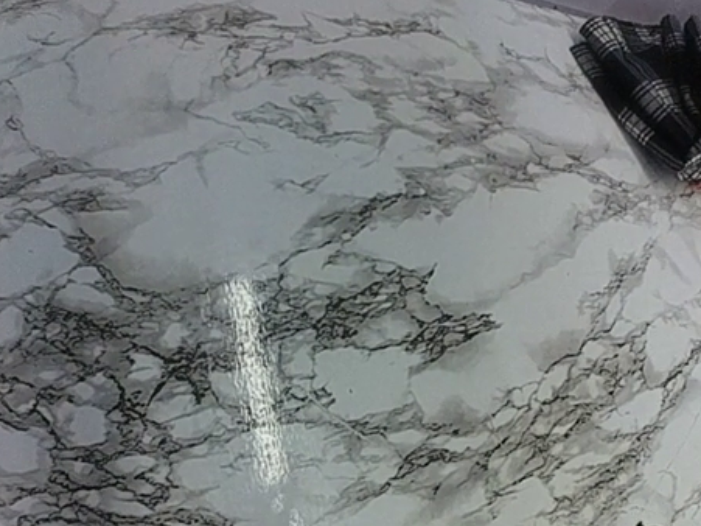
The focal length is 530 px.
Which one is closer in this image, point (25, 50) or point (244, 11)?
point (25, 50)

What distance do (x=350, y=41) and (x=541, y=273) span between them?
0.23m

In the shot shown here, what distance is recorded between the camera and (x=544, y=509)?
29.5 centimetres

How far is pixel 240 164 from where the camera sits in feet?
1.05

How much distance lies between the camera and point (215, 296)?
0.939ft

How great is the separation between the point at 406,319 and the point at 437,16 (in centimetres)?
27.7

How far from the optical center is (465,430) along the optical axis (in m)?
0.30

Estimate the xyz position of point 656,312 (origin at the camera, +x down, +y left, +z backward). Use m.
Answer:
(0.038, -0.253, -0.382)

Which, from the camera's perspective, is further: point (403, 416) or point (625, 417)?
point (625, 417)

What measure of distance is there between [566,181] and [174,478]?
1.166ft

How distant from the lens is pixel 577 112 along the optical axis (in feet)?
1.43

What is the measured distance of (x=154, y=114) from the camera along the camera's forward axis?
0.31 meters

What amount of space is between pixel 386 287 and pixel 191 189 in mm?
132

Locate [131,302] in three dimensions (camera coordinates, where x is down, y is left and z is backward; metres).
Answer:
(0.020, 0.121, -0.271)

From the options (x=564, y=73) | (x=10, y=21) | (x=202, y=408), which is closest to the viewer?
(x=202, y=408)

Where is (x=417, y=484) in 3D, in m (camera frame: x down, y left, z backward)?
(0.126, -0.037, -0.280)

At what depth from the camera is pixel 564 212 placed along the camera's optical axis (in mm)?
385

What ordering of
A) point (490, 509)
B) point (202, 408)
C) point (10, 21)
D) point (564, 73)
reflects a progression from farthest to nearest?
point (564, 73), point (10, 21), point (490, 509), point (202, 408)

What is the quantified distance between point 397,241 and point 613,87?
0.30 metres

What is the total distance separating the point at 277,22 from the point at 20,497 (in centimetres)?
35.3

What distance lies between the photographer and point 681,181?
458mm

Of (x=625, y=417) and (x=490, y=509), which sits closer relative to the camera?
(x=490, y=509)

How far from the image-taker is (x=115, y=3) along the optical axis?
33.5 cm
